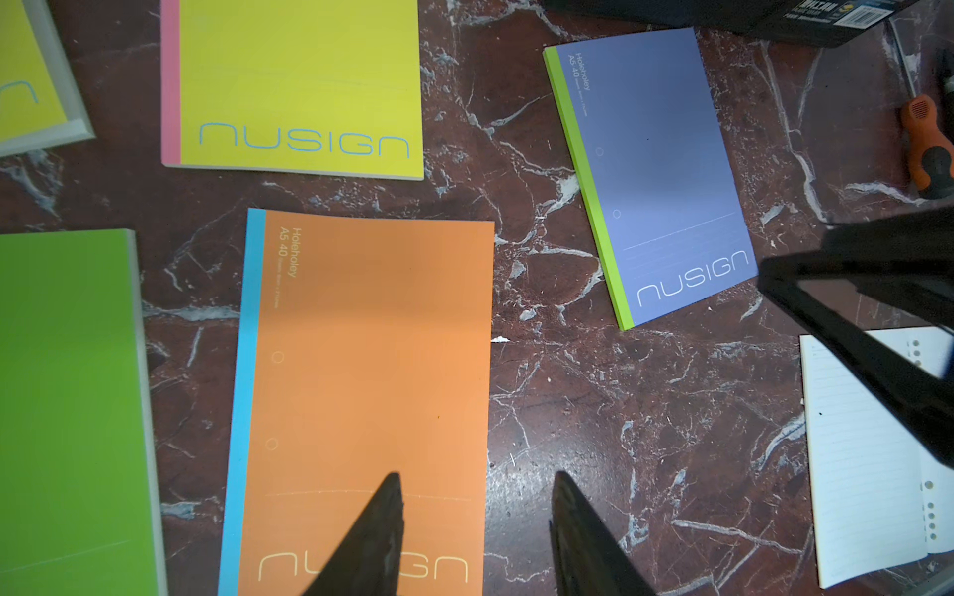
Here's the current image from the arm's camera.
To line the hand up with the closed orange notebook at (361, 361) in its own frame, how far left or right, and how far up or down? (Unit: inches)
left 2.7 inches; down 1.5 inches
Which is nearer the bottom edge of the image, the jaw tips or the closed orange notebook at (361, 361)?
the jaw tips
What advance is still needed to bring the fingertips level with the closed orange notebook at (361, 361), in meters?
0.103 meters
